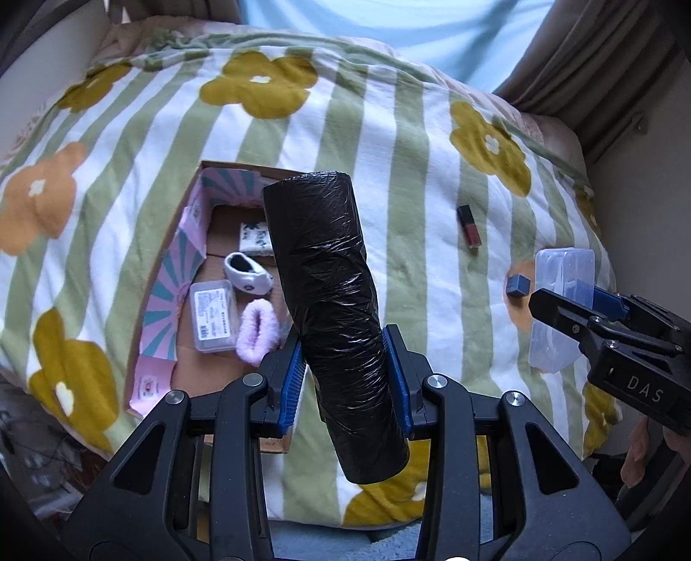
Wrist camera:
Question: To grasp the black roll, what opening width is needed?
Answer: About 3.3 cm.

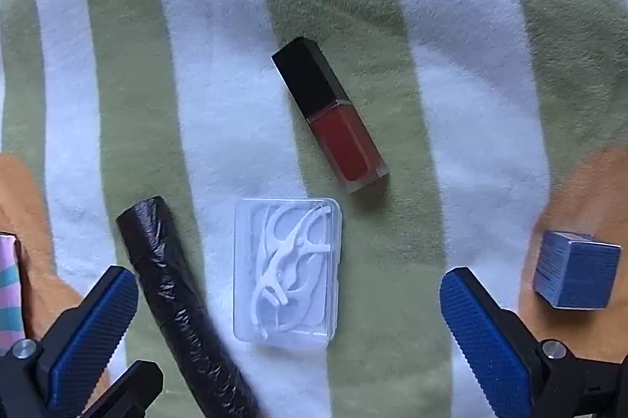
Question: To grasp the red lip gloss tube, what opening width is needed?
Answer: About 2.4 cm.

